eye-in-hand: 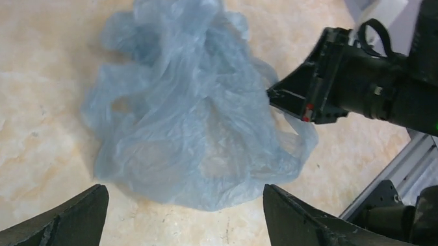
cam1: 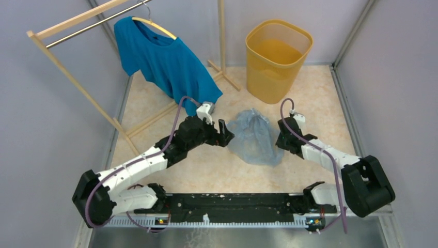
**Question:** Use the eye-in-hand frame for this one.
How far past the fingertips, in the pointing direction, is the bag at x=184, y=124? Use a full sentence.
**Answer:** Looking down the gripper's axis, the fingertips are behind the bag at x=184, y=124 by 13.7 centimetres.

